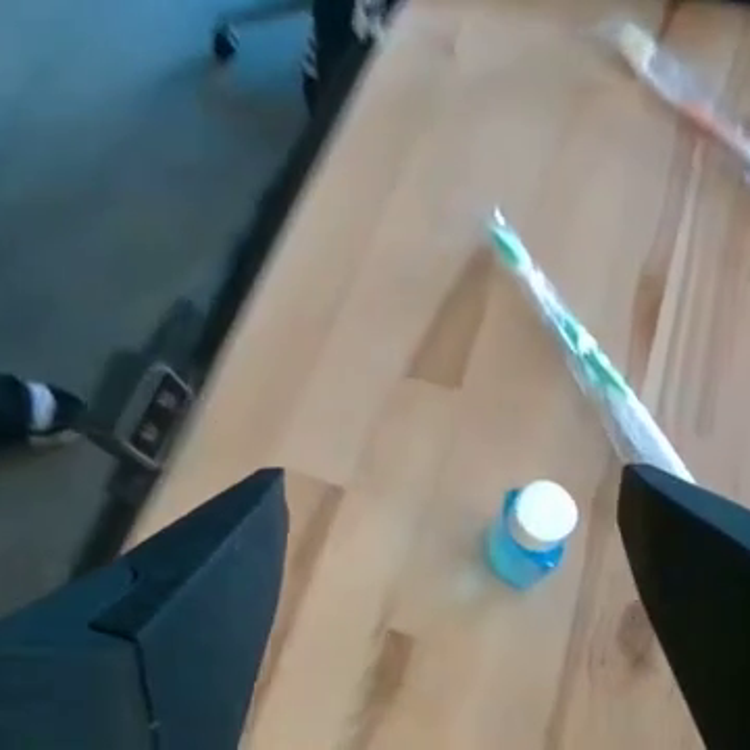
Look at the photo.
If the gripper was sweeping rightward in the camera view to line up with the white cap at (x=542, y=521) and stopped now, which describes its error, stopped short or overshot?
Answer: Stopped short
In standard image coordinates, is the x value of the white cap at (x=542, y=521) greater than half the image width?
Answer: Yes
